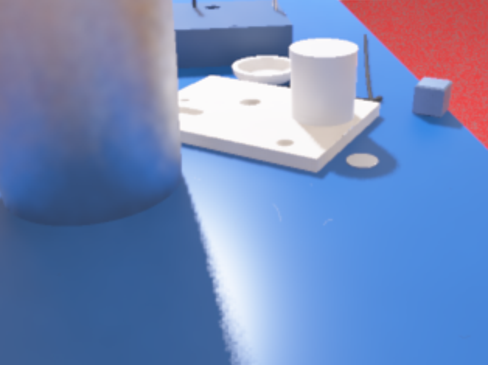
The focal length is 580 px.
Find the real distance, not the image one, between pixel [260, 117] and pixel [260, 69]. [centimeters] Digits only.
15.4
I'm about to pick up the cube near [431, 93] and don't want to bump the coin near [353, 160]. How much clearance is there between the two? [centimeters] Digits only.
9.8
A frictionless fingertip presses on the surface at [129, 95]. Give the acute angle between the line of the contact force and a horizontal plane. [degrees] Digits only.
3
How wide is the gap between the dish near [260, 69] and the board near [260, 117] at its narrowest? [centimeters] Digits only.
0.9
